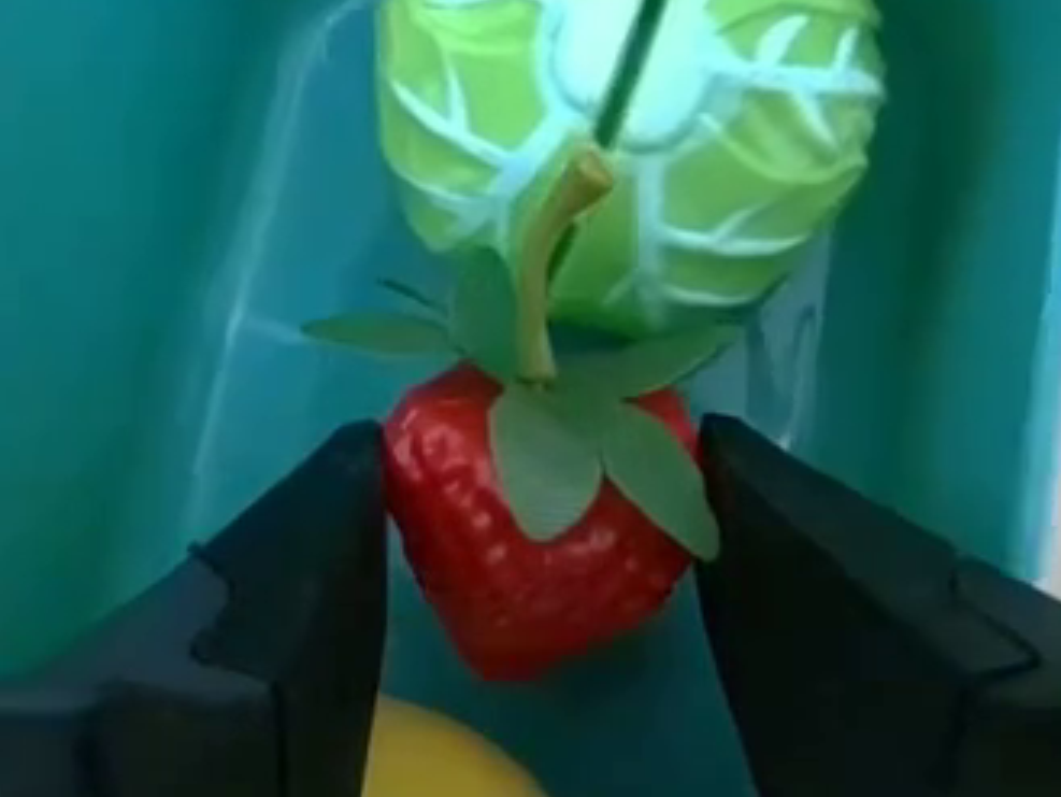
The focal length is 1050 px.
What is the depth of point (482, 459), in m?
0.091
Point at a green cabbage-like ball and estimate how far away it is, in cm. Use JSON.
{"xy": [730, 124], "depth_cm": 9.4}
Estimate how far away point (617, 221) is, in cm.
9.6
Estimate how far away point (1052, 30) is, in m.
0.091
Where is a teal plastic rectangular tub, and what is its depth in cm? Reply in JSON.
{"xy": [33, 388], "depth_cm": 12.0}
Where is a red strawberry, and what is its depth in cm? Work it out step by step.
Pixel: (536, 598)
Opposite edges: (385, 432), (610, 637)
Size in the image = sqrt((610 - 385)**2 + (637 - 432)**2) = 304 px
Actual size ~ 2.7 cm
Depth = focal length * actual size / size in the image = 1050 * 2.7 / 304 = 9.3 cm
